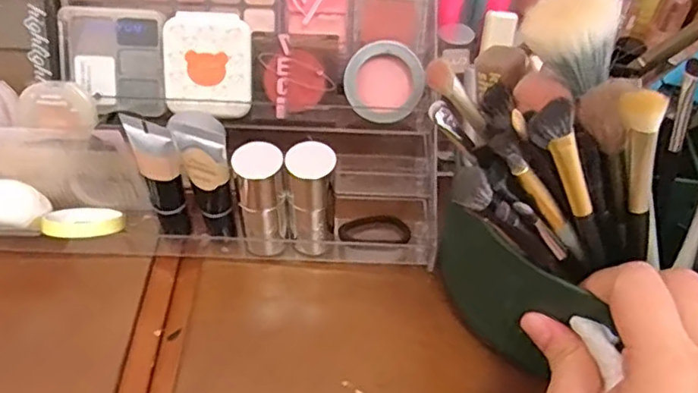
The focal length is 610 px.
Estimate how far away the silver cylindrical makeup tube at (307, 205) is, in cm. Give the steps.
Opposite edges: (310, 140), (310, 255)
Real size: about 6.4 cm
Size in pixels = 255 - 140 = 115 px
Distance = focal length * real size / size in pixels = 610 * 6.4 / 115 = 33.9 cm
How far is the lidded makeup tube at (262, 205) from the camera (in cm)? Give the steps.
Opposite edges: (255, 140), (262, 256)
Real size: about 6.4 cm
Size in pixels = sqrt((262 - 255)^2 + (256 - 140)^2) = 116 px
Distance = focal length * real size / size in pixels = 610 * 6.4 / 116 = 33.7 cm
